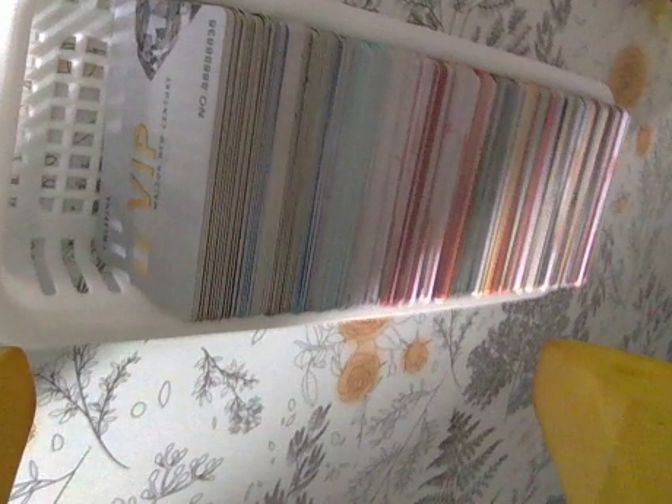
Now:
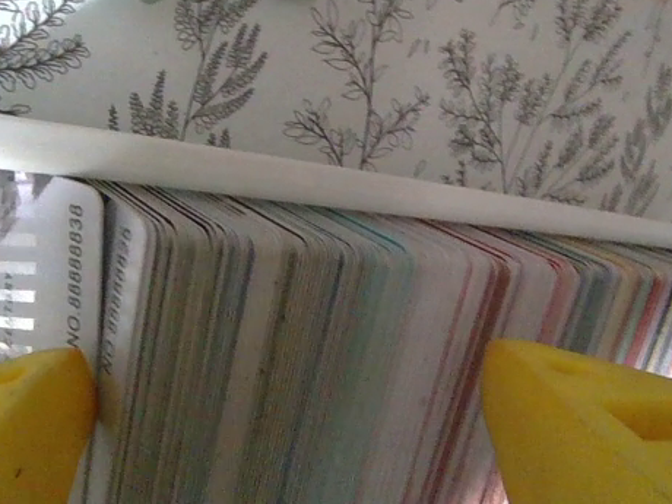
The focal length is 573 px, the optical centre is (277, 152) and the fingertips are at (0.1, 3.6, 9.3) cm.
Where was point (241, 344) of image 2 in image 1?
[283, 93]
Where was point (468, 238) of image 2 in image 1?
[421, 57]
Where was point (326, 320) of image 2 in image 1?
[333, 86]
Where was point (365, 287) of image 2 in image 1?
[356, 66]
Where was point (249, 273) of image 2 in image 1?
[286, 46]
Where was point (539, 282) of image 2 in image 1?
[468, 83]
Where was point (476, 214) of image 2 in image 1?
[429, 46]
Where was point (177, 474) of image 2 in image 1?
[249, 174]
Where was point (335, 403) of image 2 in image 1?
[341, 147]
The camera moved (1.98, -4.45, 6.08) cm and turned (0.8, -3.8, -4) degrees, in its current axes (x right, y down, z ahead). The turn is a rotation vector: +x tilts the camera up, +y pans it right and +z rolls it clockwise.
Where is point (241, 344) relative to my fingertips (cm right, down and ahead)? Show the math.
Same point in image 1: (283, 93)
Lens distortion: small
With the camera's turn undone = (283, 93) rotated by (-0.8, 3.8, 4) degrees = (325, 103)
Shift in y = 103 − 344 = -241 px
Pixels from centre = 103 − 152 = -49 px
Depth = (focal length × move down − pixels from centre × move ahead) ÷ shift = (573 × (-4.45) − (-49) × 6.08) ÷ (-241) = (-2549.85 − (-297.92)) ÷ (-241) = -2251.93 ÷ (-241) = 9.3 cm
Right of the camera = (x − centre x) × depth ÷ focal length = (241 − 277) × 9.3 ÷ 573 = -0.6 cm
Down from the camera = (y − centre y) × depth ÷ focal length = (344 − 152) × 9.3 ÷ 573 = 3.1 cm
From the fingertips = (right, down, depth) − fingertips = (-0.6, 3.1, 9.3) − (0.1, 3.6, 9.3) = (-0.7, -0.5, 0.0) cm
Would closing now pinch that exact spot? yes
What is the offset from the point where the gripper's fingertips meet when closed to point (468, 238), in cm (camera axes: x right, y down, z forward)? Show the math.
Same point in image 1: (421, 57)
Lens distortion: small
With the camera's turn undone = (421, 57) rotated by (-0.8, 3.8, 4) degrees = (468, 75)
Shift in y = 75 − 238 = -163 px
Pixels from centre = 75 − 152 = -77 px
Depth = (focal length × move down − pixels from centre × move ahead) ÷ shift = (573 × (-4.45) − (-77) × 6.08) ÷ (-163) = (-2549.85 − (-468.16)) ÷ (-163) = -2081.69 ÷ (-163) = 12.8 cm
Right of the camera = (x − centre x) × depth ÷ focal length = (468 − 277) × 12.8 ÷ 573 = 4.3 cm
Down from the camera = (y − centre y) × depth ÷ focal length = (238 − 152) × 12.8 ÷ 573 = 1.9 cm
From the fingertips = (right, down, depth) − fingertips = (4.3, 1.9, 12.8) − (0.1, 3.6, 9.3) = (4.2, -1.7, 3.5) cm
Would closing now pinch that exact spot? no
